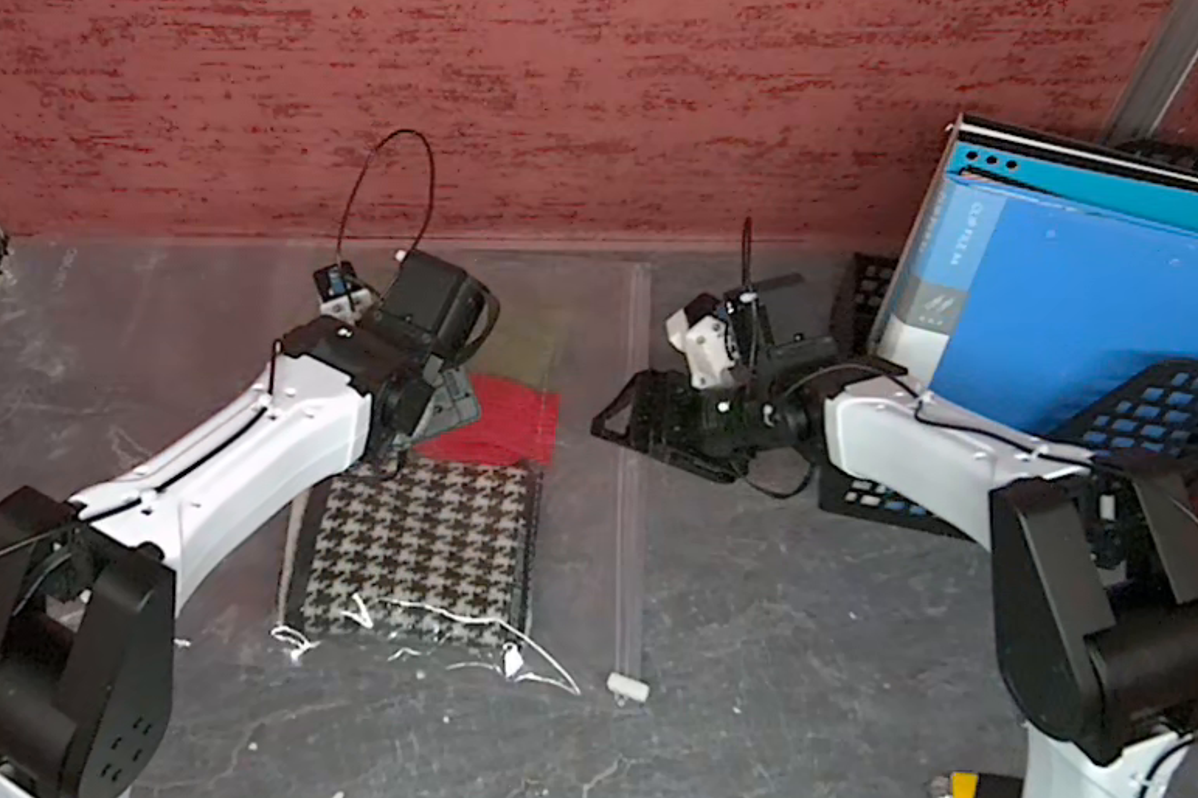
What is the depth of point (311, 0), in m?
1.022
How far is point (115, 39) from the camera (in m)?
1.063
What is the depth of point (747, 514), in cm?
102.7
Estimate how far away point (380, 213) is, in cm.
123.6
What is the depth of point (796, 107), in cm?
111.4
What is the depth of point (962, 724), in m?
0.908
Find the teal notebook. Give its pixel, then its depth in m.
(1017, 159), 0.876 m
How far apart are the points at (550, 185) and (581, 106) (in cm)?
10.8
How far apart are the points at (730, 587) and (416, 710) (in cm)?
29.2
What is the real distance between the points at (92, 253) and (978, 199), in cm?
87.8
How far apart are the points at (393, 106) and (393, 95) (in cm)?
1.5
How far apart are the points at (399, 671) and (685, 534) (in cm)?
28.3
